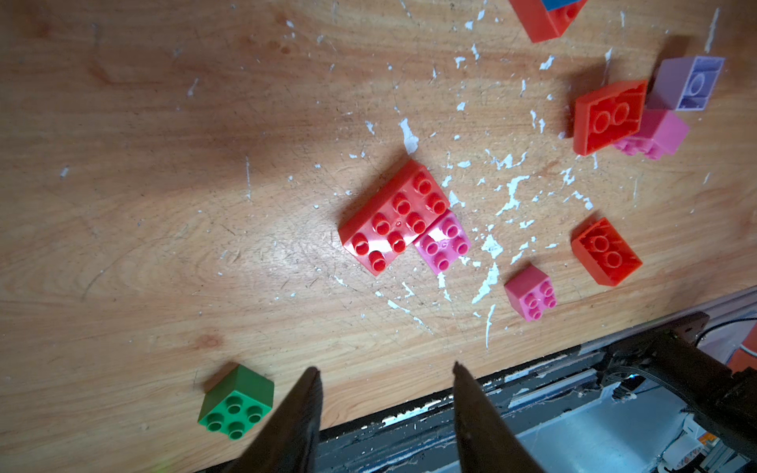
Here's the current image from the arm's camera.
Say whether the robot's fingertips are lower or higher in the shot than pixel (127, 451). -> In the shot, the robot's fingertips appear higher than pixel (127, 451).
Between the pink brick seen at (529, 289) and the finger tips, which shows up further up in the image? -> In the image, the pink brick seen at (529, 289) appears further up.
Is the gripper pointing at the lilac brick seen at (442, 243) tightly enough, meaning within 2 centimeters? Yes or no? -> no
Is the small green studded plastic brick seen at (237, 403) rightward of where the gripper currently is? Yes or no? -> no
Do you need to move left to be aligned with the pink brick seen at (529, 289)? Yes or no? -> no
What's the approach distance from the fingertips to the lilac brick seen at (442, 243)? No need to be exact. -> The lilac brick seen at (442, 243): 3 inches.
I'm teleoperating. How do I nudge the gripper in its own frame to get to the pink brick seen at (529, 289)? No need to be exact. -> Move the gripper 5 inches to the right, 2 inches down and 4 inches forward.
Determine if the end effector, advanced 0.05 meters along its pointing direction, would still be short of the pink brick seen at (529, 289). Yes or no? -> yes
